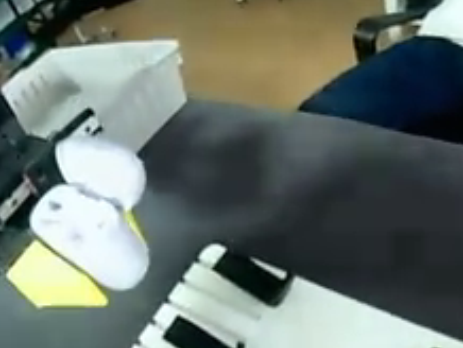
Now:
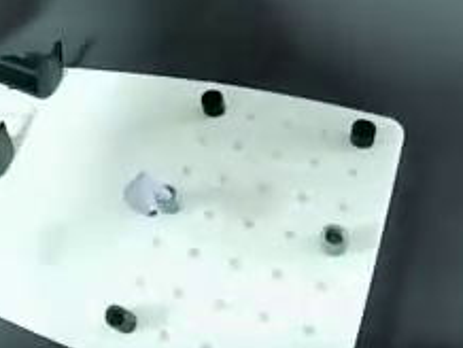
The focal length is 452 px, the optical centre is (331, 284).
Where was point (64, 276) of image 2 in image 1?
out of view
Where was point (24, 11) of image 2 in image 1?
[238, 177]
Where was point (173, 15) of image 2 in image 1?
[392, 237]
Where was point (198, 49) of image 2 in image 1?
[414, 280]
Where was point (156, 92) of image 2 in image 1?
[383, 334]
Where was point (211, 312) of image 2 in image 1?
out of view
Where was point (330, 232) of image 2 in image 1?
out of view
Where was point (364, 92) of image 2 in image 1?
out of view
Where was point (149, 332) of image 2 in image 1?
out of view
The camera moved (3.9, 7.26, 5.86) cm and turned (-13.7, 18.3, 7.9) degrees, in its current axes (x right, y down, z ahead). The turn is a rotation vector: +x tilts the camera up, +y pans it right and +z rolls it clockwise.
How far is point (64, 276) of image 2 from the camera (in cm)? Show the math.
Match in image 1: out of view, so can't triangulate
Depth ≈ 19.0 cm
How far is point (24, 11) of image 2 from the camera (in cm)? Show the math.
Match in image 1: (238, 177)
Lens distortion: too large to triangulate
Depth ≈ 26.2 cm
